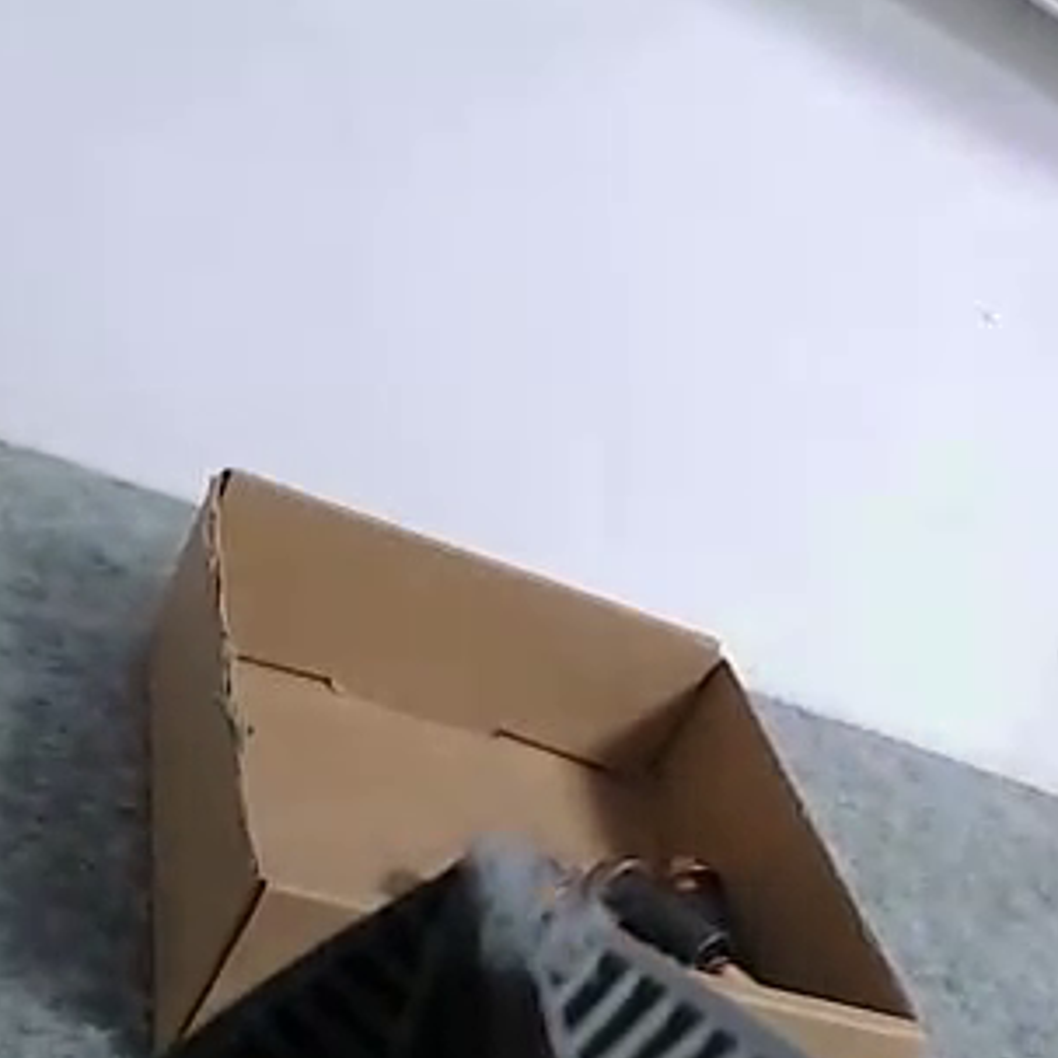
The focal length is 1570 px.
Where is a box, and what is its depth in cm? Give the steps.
Location: (375, 700)
Opposite edges: (151, 754), (795, 792)
Size in the image = √((795 − 151)² + (792 − 754)²) = 645 px
True size ≈ 16.2 cm
Depth = focal length × true size ÷ size in the image = 1570 × 16.2 ÷ 645 = 39.4 cm
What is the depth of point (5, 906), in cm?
30.2
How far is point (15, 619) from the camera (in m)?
0.380
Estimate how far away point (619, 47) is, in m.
0.435
